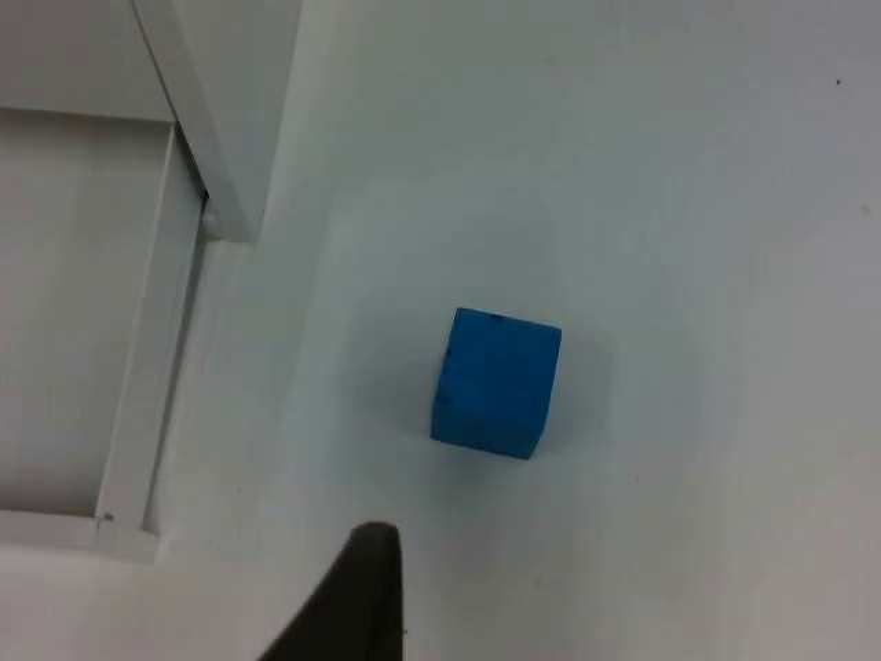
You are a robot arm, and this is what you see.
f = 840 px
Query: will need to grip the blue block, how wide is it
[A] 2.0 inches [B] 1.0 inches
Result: A
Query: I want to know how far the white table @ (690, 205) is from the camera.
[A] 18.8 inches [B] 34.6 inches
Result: A
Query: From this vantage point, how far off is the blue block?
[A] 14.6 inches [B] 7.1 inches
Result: A
